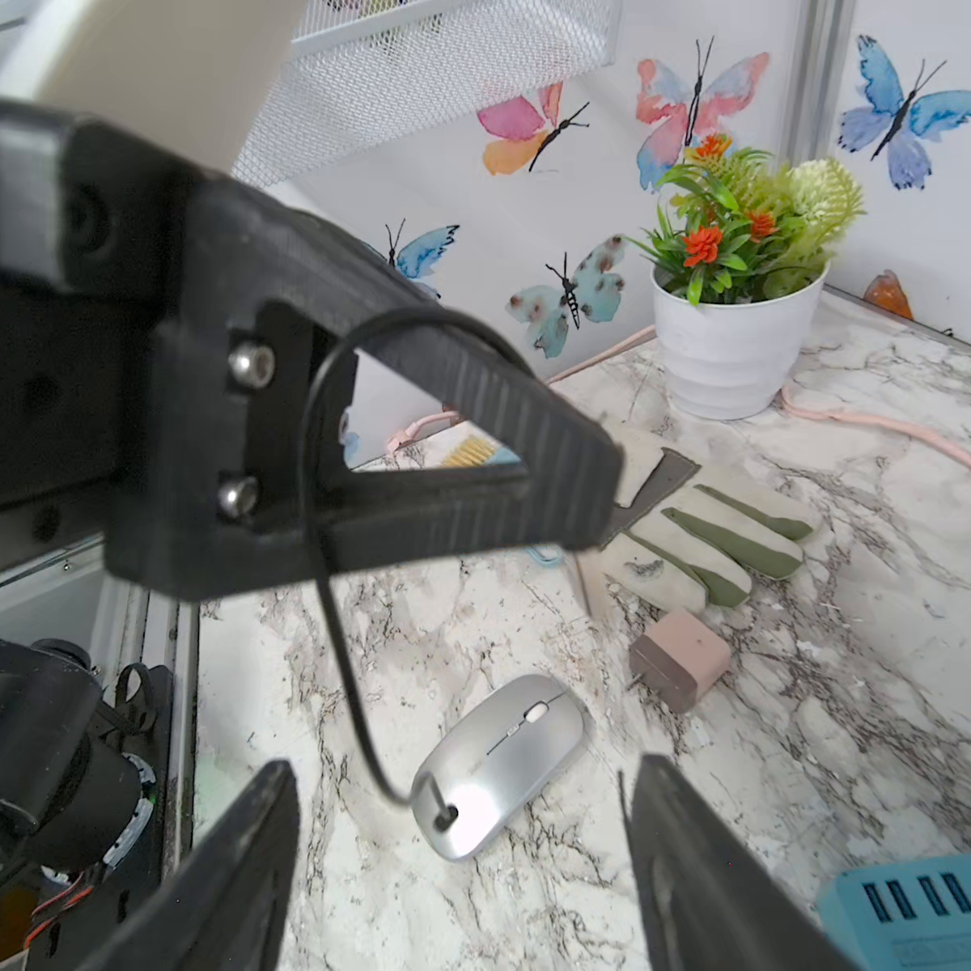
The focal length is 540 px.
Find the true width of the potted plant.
13.3 centimeters.
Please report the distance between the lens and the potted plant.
38.8 centimeters.
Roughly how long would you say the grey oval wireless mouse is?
11.3 centimeters.
